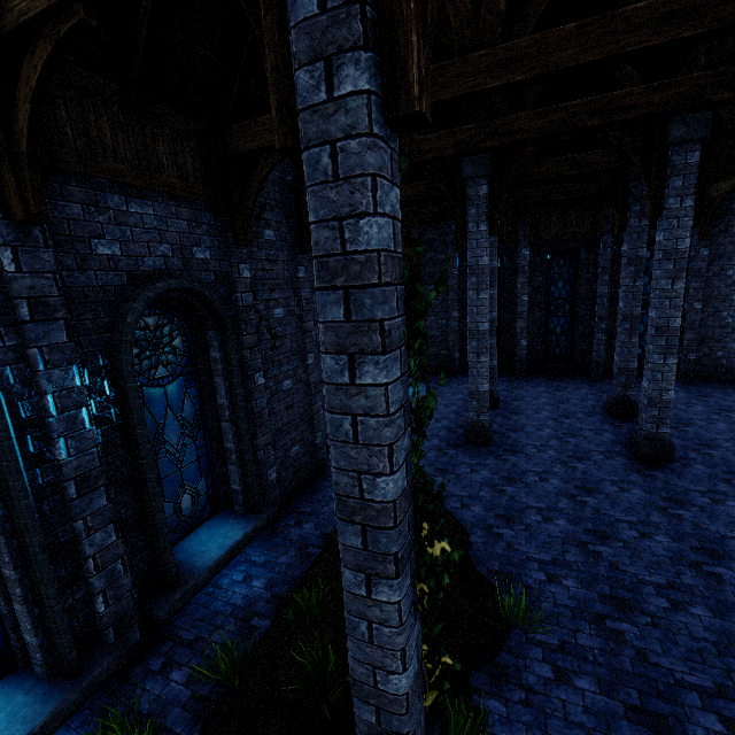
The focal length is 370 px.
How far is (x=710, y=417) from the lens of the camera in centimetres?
1091

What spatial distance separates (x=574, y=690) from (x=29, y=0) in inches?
315

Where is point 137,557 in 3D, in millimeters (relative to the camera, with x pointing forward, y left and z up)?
(4785, 2998, -2475)

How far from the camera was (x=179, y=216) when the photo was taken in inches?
207

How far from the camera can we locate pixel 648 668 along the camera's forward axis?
420 cm

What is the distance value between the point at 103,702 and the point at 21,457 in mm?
3053

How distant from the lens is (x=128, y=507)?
15.3 feet

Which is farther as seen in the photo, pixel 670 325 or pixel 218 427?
pixel 670 325

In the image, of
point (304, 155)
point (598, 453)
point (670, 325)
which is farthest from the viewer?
point (598, 453)

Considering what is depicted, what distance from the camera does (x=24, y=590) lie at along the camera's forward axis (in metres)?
3.65

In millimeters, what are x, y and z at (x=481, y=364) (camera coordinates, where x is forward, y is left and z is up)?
(9664, -3005, 76)

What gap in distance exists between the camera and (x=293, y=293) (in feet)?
25.9

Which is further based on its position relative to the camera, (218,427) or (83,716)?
(218,427)

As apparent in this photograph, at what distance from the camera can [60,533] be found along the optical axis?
13.0ft

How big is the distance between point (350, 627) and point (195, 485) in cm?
432

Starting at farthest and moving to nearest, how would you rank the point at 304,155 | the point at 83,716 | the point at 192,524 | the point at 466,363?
1. the point at 466,363
2. the point at 192,524
3. the point at 83,716
4. the point at 304,155

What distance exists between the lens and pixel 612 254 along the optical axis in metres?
14.7

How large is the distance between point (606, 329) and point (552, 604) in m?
13.6

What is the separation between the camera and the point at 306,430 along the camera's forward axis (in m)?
8.48

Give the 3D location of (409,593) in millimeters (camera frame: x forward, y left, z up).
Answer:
(2723, -311, -1672)

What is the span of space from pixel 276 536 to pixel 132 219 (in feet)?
18.6

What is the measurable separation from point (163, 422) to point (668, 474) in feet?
33.2

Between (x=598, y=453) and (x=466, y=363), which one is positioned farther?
(x=466, y=363)
